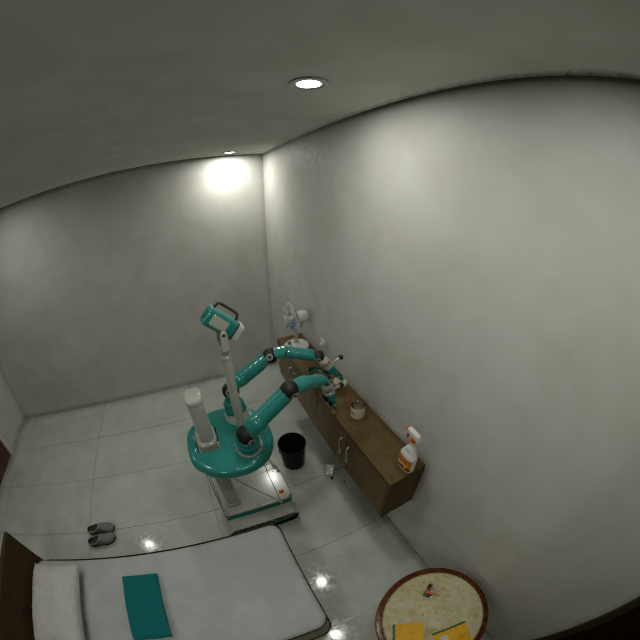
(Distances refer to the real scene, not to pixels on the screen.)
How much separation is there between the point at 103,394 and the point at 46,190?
246.4 centimetres

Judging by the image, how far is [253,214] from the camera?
296.8cm

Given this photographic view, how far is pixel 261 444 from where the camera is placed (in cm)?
149.7

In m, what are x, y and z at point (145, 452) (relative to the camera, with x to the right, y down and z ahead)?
(-1.735, 1.317, 2.350)

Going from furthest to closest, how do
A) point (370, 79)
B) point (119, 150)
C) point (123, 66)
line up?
point (119, 150)
point (370, 79)
point (123, 66)

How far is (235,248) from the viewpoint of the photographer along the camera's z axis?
9.942ft

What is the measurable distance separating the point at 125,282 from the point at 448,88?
314.8 centimetres

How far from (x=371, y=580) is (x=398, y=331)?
169.0 cm

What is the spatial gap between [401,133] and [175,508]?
9.558ft

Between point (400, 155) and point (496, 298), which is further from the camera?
point (400, 155)

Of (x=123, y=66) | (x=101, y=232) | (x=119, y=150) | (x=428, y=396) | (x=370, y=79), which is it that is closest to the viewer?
(x=123, y=66)

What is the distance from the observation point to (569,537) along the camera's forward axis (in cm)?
56.8

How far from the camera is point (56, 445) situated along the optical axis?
2156 millimetres

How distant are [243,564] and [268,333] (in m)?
2.695

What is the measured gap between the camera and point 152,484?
6.662 feet

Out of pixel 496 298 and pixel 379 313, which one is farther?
pixel 379 313

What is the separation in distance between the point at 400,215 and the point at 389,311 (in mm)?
476

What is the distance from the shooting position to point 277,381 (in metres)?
3.492

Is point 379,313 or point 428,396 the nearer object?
point 428,396

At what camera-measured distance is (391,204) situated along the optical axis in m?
1.230

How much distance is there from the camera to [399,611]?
2.925ft

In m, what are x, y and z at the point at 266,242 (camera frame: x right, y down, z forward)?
(-0.598, -0.866, 3.161)

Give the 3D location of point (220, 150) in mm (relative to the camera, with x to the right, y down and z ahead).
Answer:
(-892, -1520, 2223)
